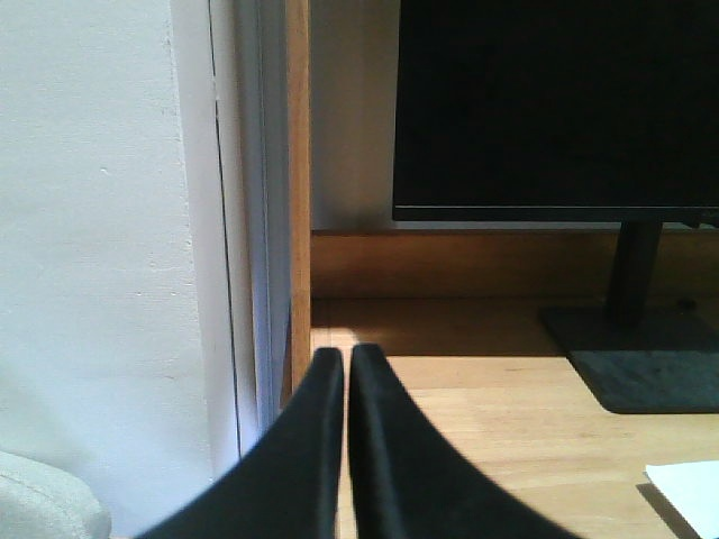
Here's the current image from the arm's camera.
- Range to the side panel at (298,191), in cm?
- 35.5 cm
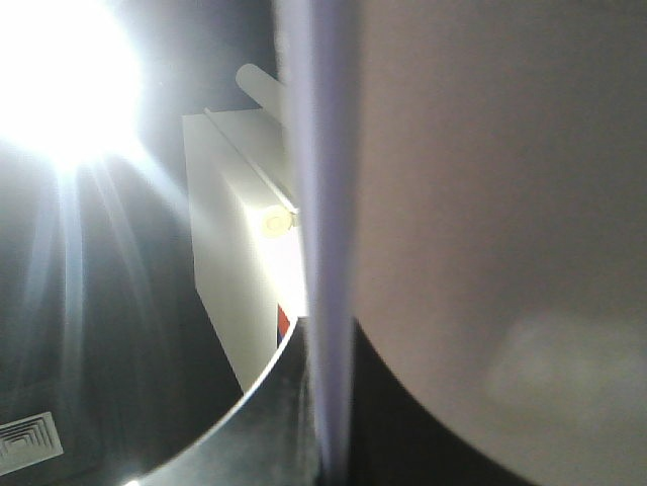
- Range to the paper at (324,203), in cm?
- 8.3 cm
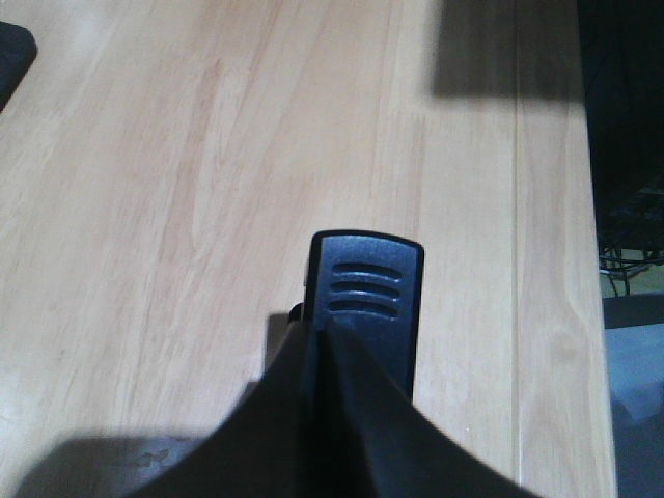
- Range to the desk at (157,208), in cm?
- 23.0 cm
